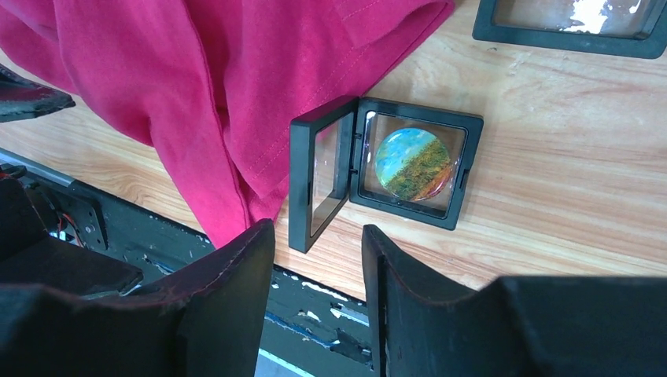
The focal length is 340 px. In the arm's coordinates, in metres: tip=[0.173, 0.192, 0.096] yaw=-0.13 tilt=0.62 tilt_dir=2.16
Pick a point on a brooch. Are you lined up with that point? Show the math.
Brooch: at (413, 164)
Where the gripper would land, going straight down: (375, 167)
Offset right in the picture ≈ 0.026 m
Offset up in the picture ≈ 0.010 m
Picture right, in the arm's axes = (cos(yaw), sin(yaw)) = (cos(-0.13), sin(-0.13)) = (0.992, -0.130)
Picture up, in the arm's axes = (-sin(yaw), cos(yaw)) = (0.130, 0.992)
Move = offset right * picture right + offset up * picture up = 0.026 * (0.992, -0.130) + 0.010 * (0.130, 0.992) = (0.027, 0.007) m
Target = tip + move = (0.173, 0.192) + (0.027, 0.007) = (0.200, 0.199) m
Distance to move = sqrt(0.027^2 + 0.007^2) = 0.028 m
Lined up (within 0.02 m)? 0.028 >= 0.02, so no
